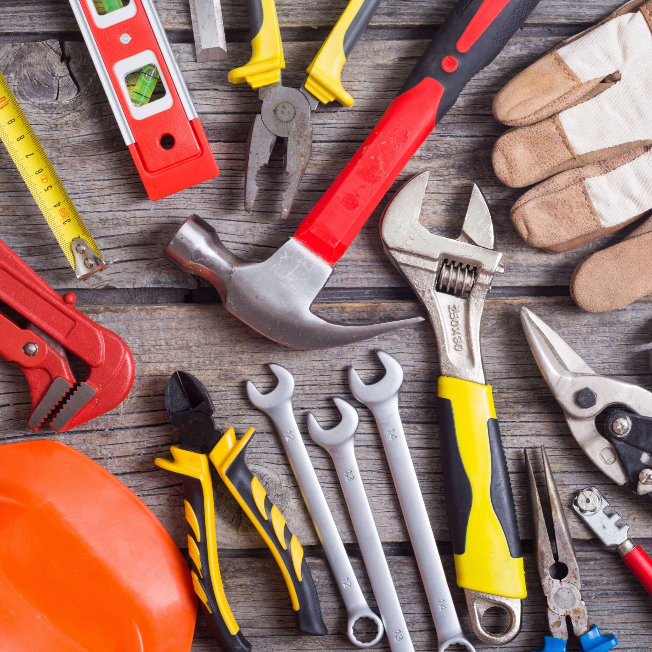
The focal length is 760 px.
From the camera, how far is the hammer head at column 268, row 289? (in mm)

392 millimeters

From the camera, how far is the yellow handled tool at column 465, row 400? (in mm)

400 millimeters

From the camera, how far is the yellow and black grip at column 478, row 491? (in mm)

397 millimeters

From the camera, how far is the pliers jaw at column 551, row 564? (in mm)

404 millimeters

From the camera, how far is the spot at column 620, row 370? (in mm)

421 millimeters

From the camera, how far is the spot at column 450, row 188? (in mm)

418 millimeters

